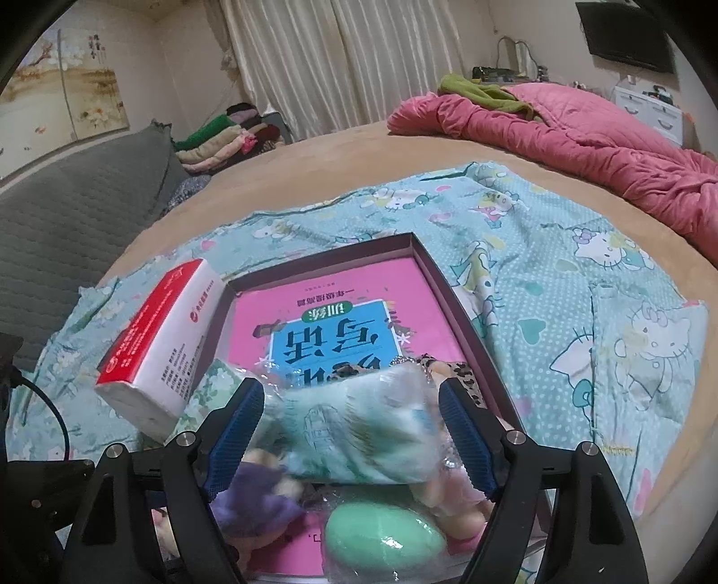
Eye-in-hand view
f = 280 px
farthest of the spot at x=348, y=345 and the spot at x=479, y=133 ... the spot at x=479, y=133
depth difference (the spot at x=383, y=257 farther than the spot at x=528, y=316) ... 10.4 cm
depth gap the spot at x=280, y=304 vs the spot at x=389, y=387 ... 17.7 cm
